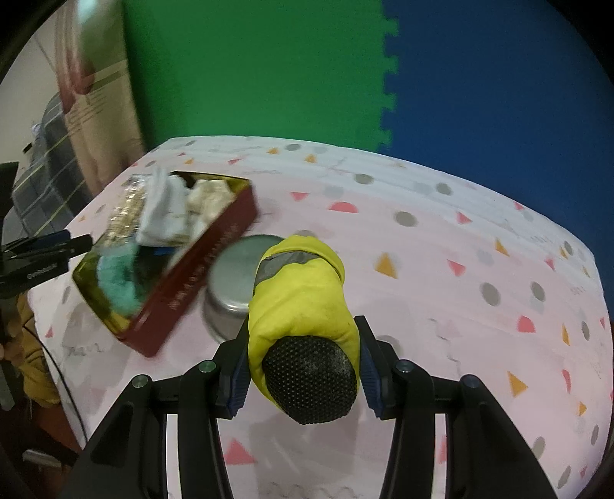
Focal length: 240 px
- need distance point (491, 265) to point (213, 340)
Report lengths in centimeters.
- 33.1 cm.
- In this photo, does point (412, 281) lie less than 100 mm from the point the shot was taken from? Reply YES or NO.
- NO.
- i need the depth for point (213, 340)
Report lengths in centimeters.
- 20.1 cm.
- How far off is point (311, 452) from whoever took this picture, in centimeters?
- 13.5 cm.
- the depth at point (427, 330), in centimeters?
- 19.3 cm.
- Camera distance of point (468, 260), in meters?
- 0.241 m.
